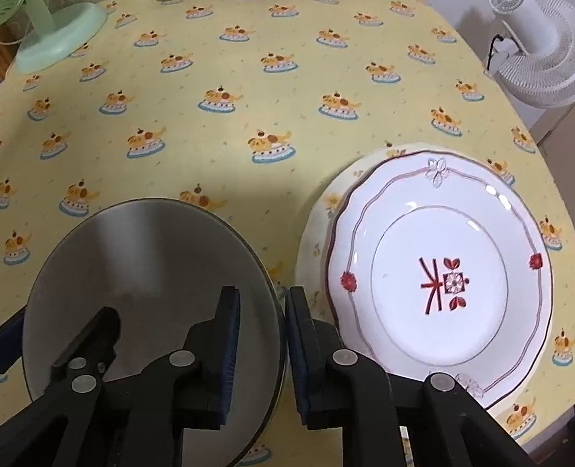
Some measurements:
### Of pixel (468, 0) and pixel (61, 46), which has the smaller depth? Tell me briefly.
The closer one is pixel (61, 46).

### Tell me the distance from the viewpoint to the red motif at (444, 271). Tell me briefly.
It's roughly 20.4 cm from the lens.

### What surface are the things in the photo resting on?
They are on a table covered with a yellow patterned cloth.

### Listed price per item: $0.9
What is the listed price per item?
The listed price is $0.9 per item.

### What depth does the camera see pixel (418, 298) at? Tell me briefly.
Close to 19.7 cm.

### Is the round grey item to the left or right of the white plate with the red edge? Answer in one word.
Left

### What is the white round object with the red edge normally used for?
Holding or serving food

